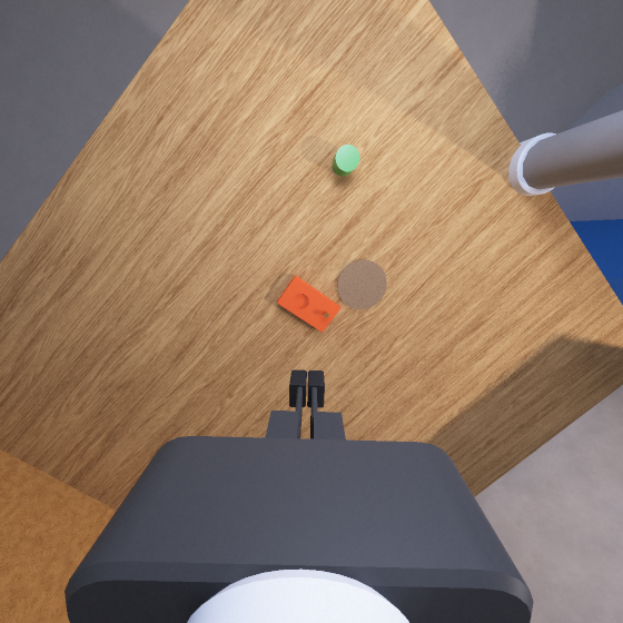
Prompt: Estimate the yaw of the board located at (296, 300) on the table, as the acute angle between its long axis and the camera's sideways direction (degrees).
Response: 35

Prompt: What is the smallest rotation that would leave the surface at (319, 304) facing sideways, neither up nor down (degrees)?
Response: 90

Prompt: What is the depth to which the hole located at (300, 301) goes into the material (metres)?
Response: 0.005

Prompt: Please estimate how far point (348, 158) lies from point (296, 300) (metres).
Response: 0.235

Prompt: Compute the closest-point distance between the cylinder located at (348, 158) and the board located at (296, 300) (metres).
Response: 0.176

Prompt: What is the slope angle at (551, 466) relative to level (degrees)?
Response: 90

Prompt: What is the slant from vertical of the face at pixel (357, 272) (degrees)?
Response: 90

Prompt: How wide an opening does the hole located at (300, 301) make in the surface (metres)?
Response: 0.028

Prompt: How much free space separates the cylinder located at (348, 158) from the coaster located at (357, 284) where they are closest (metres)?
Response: 0.137

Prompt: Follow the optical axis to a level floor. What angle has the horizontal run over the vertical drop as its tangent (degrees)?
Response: 17

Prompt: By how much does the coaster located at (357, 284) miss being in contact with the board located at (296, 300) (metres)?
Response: 0.010

